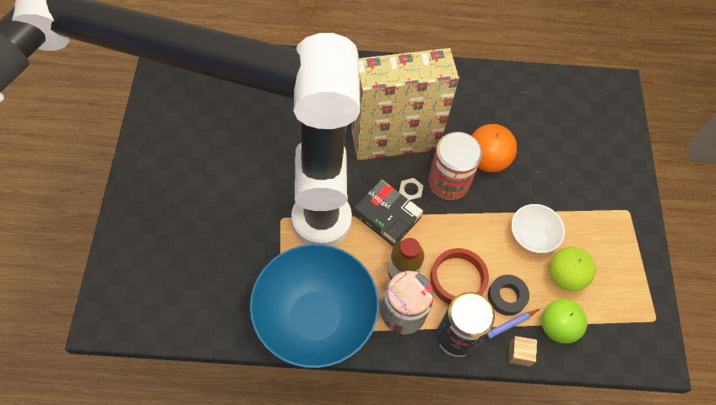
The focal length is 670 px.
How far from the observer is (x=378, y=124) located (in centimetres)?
109.7

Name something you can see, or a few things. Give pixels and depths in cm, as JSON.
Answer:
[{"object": "box", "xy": [387, 213], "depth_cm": 111.2}, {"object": "bowl", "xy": [314, 305], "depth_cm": 106.3}, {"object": "marker", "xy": [510, 323], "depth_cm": 105.6}]

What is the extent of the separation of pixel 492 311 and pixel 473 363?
0.427ft

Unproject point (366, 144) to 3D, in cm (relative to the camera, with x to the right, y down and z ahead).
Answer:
(1.5, -9.9, 114.8)

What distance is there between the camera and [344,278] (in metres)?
1.06

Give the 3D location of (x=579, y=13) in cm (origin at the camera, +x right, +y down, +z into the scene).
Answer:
(81.4, -69.6, 246.3)

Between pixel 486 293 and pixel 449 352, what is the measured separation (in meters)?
0.12

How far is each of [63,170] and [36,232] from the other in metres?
0.21

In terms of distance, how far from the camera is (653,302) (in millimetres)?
1095

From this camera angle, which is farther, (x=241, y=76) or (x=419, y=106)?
(x=419, y=106)

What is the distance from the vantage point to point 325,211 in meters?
1.03

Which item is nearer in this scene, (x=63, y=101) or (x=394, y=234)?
(x=394, y=234)

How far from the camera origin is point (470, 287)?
1.09 metres

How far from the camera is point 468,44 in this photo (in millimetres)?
2376

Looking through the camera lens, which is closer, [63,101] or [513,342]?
[513,342]

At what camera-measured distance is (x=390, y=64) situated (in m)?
1.03

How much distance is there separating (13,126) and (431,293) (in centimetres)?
172.9

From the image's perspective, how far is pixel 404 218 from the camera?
1.11 metres
